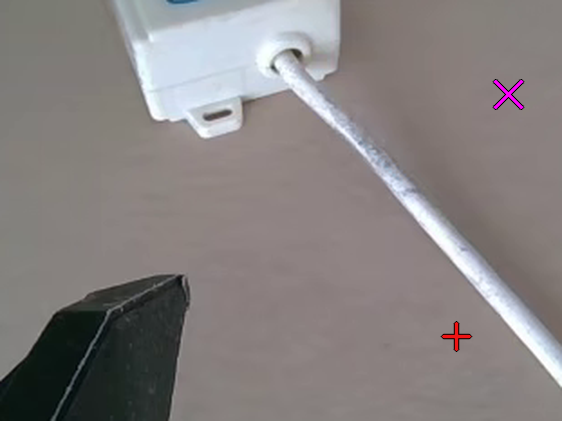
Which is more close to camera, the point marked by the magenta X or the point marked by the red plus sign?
the point marked by the red plus sign
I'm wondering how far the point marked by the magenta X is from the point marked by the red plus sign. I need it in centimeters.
9.4 centimeters
